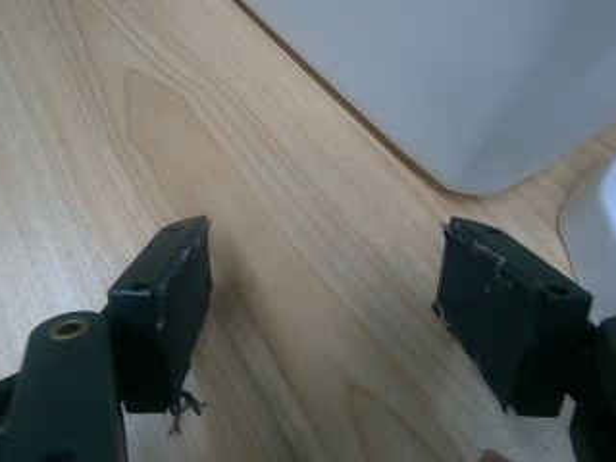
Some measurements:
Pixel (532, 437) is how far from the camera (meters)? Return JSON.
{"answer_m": 0.095}
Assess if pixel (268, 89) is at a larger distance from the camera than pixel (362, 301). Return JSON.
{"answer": true}
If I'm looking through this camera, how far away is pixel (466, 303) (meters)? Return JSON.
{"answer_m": 0.085}
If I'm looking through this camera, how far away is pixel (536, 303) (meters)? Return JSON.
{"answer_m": 0.068}
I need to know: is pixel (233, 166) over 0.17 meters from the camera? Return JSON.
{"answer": false}
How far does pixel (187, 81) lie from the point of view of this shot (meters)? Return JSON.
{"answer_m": 0.145}
